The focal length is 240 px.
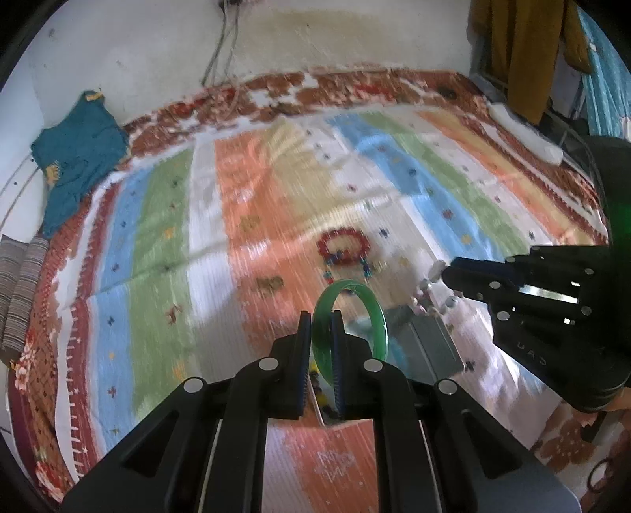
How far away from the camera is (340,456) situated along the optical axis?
18.8cm

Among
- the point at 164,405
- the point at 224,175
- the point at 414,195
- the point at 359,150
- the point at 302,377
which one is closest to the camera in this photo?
the point at 164,405

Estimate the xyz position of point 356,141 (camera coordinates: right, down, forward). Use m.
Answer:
(0.088, -0.284, 0.527)

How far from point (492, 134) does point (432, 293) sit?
2.662 feet

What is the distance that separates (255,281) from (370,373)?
267mm

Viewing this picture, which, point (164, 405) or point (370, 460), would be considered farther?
point (370, 460)

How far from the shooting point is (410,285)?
31.1cm

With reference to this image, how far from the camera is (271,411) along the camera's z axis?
6.3 centimetres

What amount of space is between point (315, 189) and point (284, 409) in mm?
397

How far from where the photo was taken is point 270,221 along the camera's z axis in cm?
38.1

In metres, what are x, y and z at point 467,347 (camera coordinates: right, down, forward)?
(0.184, 0.108, 0.248)

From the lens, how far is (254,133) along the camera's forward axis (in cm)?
55.9

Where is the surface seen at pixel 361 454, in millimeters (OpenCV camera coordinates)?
(42, 199, 189)

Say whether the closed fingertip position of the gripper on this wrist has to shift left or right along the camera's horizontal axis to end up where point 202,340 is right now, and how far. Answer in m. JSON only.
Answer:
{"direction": "left", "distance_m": 0.145}

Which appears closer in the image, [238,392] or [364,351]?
[238,392]

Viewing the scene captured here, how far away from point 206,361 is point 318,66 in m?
1.068

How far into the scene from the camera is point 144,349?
0.249 meters

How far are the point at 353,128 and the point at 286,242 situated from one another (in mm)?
414

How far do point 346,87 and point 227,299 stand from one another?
840 mm

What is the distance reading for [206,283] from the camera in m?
0.307

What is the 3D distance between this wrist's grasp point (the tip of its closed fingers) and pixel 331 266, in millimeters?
207

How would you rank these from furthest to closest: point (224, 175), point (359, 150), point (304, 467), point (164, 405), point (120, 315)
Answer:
point (359, 150) → point (224, 175) → point (120, 315) → point (304, 467) → point (164, 405)

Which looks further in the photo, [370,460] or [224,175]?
[224,175]

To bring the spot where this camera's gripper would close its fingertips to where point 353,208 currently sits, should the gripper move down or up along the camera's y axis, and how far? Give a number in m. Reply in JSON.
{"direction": "up", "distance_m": 0.118}

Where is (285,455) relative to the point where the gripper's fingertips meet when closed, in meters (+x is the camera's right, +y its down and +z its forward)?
(-0.035, 0.166, 0.057)

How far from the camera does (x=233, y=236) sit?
0.366 metres

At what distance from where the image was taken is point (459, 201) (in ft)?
1.363
